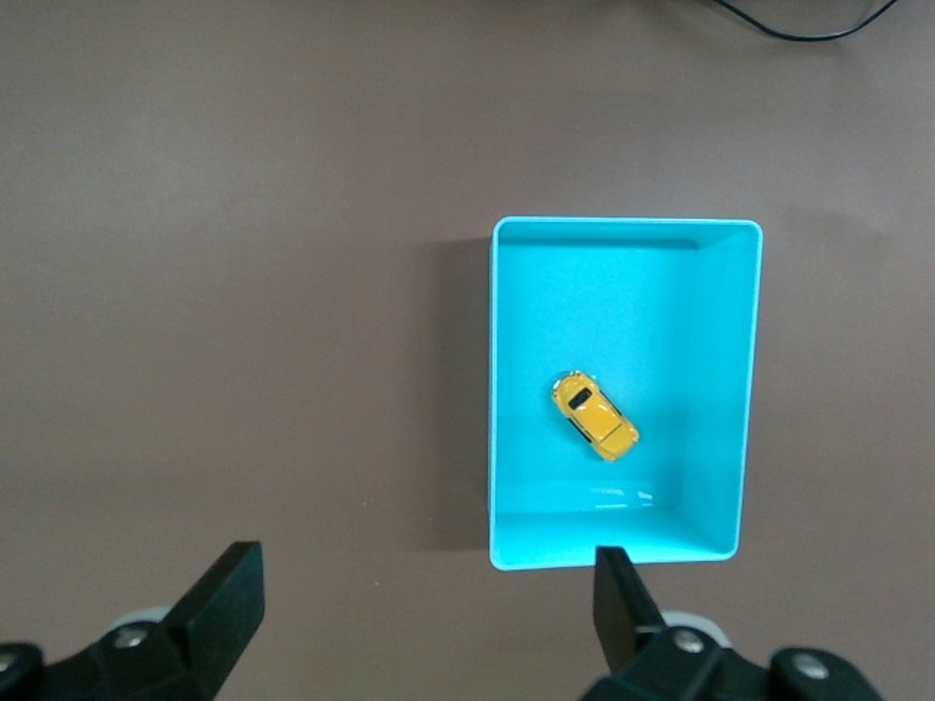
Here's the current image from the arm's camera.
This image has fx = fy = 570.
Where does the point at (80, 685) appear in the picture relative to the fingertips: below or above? below
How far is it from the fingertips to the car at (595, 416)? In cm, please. 43.8 cm
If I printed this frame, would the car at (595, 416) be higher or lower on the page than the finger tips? higher
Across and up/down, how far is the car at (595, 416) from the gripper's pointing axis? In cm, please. 14.2 cm to the right, 5.4 cm down
